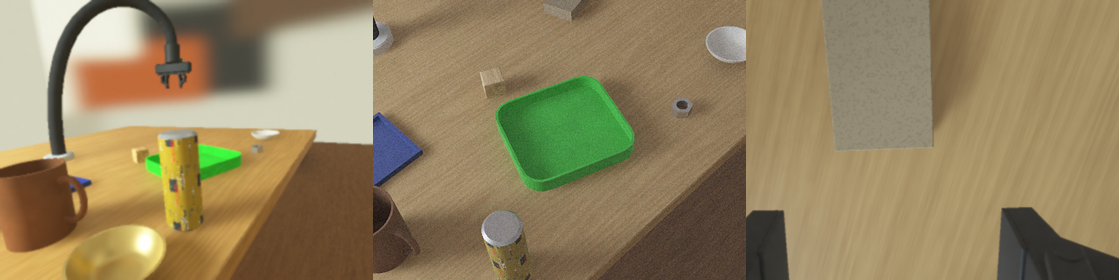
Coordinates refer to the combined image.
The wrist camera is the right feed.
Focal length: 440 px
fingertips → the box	7in.
